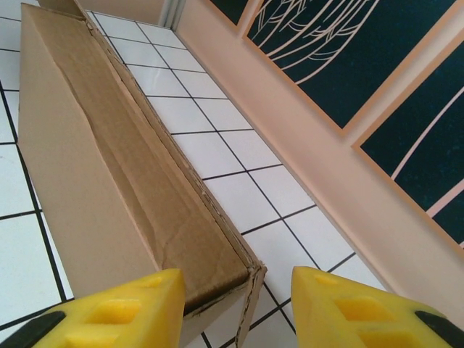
Prompt: how far is the box at (109, 160) in front of gripper along the direction its pointing
Round it.
Response: 0.09 meters.

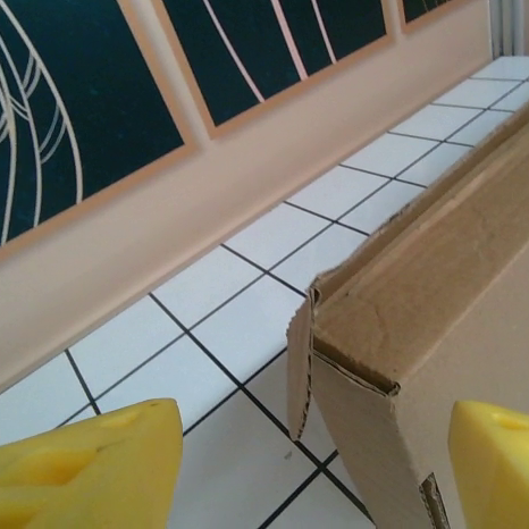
Prompt: how far is the box at (514, 269) in front of gripper along the direction its pointing
Round it.
Response: 0.08 meters.

